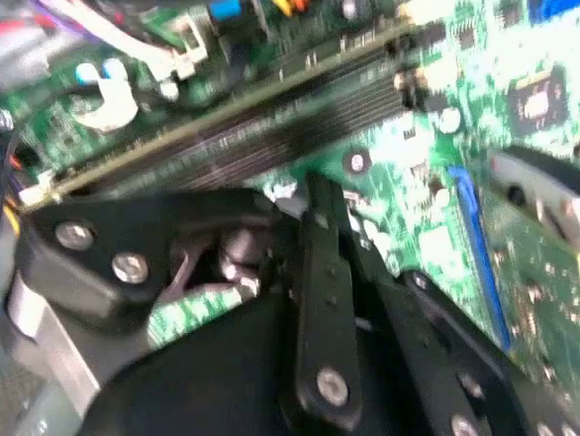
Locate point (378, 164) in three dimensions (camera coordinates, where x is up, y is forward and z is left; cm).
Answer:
(2.2, 16.3, -3.7)

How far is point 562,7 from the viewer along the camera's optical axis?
13.0 centimetres

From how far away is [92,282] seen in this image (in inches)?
2.63

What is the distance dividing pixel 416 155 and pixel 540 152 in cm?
4.8

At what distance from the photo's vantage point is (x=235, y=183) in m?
0.16

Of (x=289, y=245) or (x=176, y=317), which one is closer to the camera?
(x=289, y=245)

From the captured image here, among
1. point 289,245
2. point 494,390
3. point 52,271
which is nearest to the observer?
point 52,271

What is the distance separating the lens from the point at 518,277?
14.4 centimetres

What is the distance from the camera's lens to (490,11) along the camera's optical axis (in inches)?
5.41

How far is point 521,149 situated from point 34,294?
14.1 cm

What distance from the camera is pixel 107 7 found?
9.5 cm

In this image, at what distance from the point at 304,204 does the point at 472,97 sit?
7.9 cm

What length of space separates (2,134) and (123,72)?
2.22 inches

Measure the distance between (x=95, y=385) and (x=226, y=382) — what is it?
0.02 m

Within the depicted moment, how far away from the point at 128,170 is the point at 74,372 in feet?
0.34

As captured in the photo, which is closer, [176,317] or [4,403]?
[4,403]

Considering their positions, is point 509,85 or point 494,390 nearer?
point 494,390

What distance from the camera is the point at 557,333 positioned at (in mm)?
130

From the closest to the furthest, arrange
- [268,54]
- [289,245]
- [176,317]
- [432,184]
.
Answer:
[289,245], [268,54], [432,184], [176,317]

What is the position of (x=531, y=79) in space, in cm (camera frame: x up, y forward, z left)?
(5.3, 14.8, -9.2)

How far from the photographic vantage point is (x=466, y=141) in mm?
159

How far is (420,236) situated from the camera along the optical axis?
7.05 inches

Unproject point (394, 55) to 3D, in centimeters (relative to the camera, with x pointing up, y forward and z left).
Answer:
(5.6, 13.6, -3.6)
